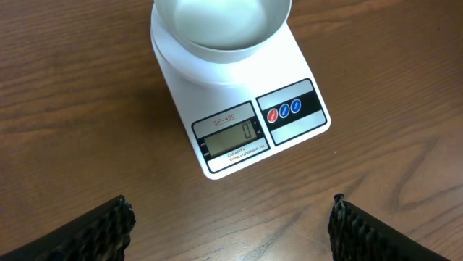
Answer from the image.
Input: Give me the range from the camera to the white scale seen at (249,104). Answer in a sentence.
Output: It's about 24.7 centimeters away.
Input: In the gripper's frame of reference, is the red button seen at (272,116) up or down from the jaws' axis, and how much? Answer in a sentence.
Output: Go 2.4 centimeters down.
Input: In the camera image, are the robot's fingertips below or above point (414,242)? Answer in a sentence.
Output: In the camera image, the robot's fingertips are above point (414,242).
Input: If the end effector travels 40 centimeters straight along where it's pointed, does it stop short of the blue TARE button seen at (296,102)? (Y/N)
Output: N
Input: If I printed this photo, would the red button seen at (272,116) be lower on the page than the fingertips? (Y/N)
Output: N.
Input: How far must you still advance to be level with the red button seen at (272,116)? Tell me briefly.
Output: Around 16.1 centimeters forward.
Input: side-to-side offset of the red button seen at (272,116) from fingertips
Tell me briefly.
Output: From here, 4.1 centimeters right.
